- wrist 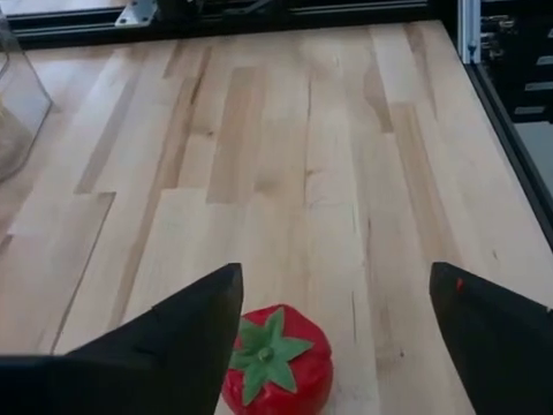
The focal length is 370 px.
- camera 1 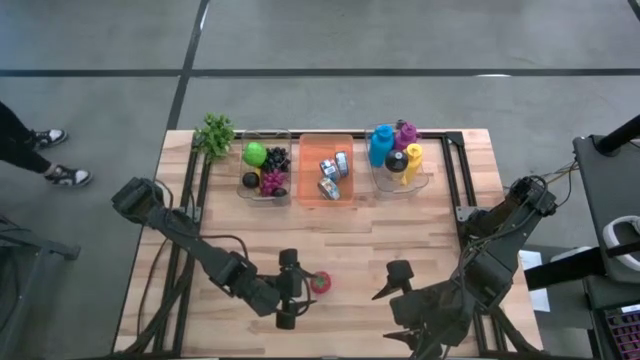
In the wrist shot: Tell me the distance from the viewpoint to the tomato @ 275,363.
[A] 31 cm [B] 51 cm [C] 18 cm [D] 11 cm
[C]
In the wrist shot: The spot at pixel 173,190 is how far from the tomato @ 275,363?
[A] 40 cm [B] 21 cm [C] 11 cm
[B]
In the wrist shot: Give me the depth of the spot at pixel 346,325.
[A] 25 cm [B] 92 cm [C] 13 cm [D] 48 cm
[A]
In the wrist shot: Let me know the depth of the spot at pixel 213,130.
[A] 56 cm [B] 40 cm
[B]
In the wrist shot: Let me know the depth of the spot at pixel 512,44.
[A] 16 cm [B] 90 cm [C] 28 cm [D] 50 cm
[D]
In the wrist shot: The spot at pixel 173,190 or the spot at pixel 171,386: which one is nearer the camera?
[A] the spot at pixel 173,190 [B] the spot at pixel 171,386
[B]
